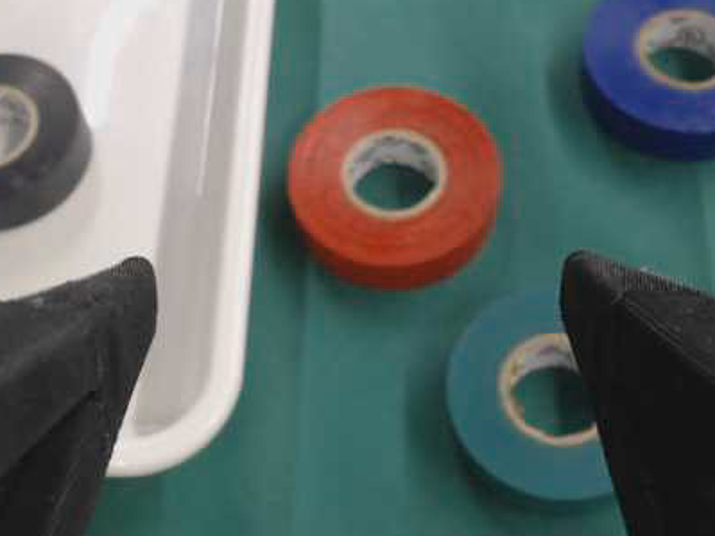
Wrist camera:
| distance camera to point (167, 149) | 0.43 meters |
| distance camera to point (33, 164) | 0.40 meters |
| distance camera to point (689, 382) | 0.11 meters |
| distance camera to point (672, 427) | 0.12 meters |
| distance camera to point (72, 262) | 0.41 meters |
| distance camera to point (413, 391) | 0.38 meters |
